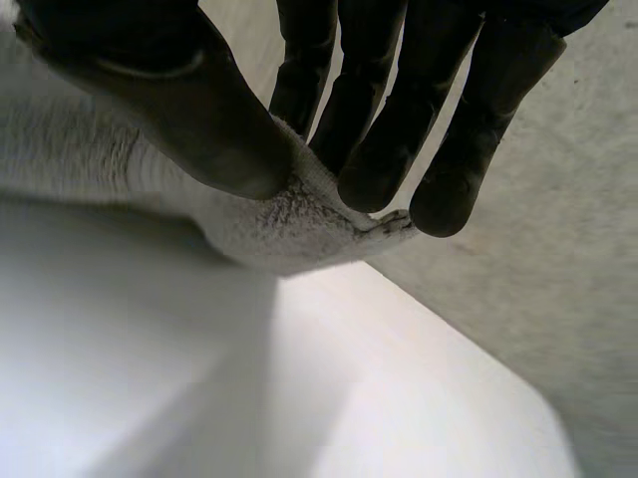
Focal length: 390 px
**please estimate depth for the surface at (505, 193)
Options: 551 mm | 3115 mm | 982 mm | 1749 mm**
551 mm

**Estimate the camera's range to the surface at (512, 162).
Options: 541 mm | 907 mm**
541 mm

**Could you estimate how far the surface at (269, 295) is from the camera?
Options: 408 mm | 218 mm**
408 mm

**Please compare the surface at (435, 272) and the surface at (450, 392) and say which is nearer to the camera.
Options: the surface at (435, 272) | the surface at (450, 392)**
the surface at (450, 392)

